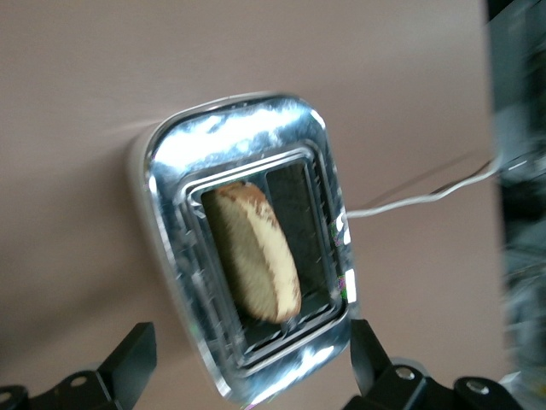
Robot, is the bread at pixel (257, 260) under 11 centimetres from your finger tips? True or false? true
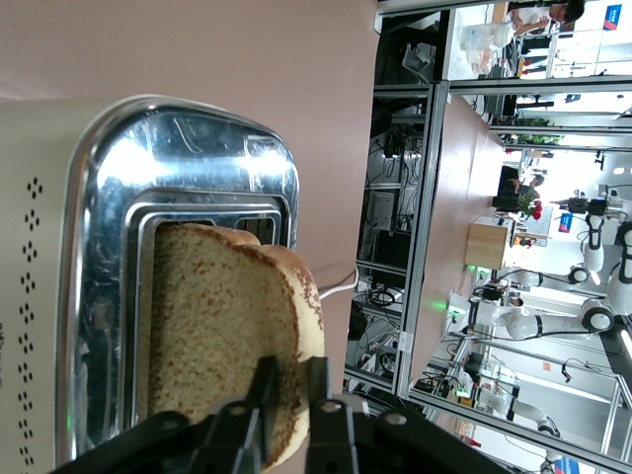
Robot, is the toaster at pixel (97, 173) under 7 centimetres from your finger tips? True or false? false
